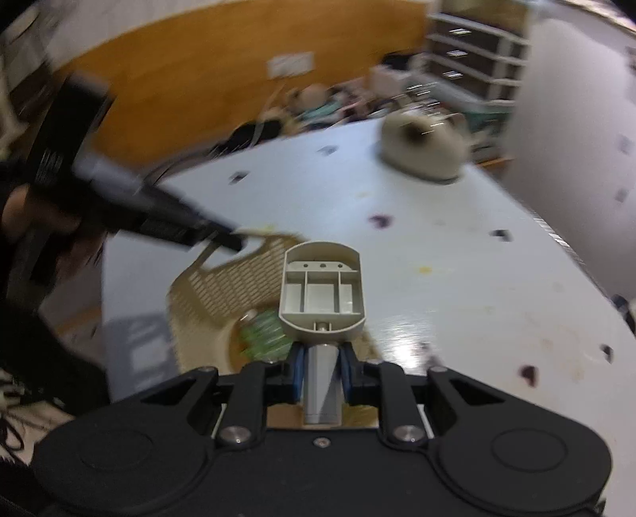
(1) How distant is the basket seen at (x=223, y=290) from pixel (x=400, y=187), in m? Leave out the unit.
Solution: 0.34
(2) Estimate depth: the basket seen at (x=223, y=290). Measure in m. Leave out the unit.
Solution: 0.29
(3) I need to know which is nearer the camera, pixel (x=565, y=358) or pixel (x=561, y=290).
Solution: pixel (x=565, y=358)
